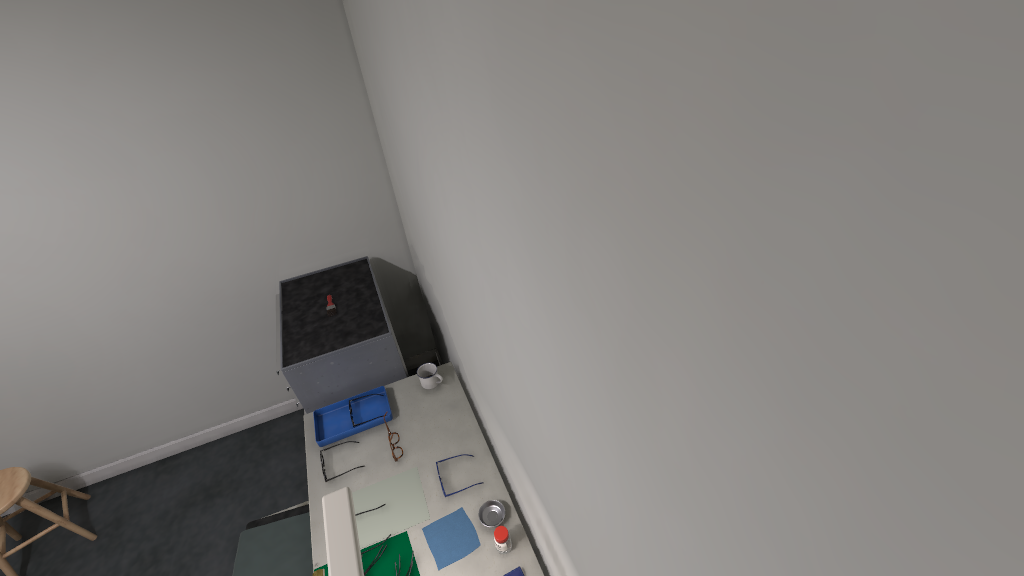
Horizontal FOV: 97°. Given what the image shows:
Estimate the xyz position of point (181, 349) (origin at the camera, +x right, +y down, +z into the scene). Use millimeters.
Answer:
(-1748, 325, 2416)

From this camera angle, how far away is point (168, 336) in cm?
235.0

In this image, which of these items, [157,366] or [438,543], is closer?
[438,543]

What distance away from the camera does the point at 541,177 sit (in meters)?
0.511

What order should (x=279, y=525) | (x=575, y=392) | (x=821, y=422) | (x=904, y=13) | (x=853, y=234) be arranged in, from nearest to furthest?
(x=904, y=13) → (x=853, y=234) → (x=821, y=422) → (x=575, y=392) → (x=279, y=525)

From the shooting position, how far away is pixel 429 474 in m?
1.679

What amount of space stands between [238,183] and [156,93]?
1.427 ft

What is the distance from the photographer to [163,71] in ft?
5.816

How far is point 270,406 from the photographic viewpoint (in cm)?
284.1

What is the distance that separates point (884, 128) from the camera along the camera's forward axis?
0.586 ft

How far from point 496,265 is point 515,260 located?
127mm

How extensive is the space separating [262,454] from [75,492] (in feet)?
3.087

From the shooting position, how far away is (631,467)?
52.8cm

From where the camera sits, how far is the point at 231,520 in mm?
2389

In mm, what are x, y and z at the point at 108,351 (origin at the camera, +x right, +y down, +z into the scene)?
(-2008, 316, 2273)

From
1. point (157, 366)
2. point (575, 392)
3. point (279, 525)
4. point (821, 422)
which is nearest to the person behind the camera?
point (821, 422)

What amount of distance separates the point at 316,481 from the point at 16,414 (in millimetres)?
1825

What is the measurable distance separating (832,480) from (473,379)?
1.491m

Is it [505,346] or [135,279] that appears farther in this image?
[135,279]

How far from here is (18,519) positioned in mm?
2501

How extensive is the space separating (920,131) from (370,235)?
249.9 centimetres

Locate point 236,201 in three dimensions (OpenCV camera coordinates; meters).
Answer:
(-1.283, -0.403, 2.127)

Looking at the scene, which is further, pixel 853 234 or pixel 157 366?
pixel 157 366
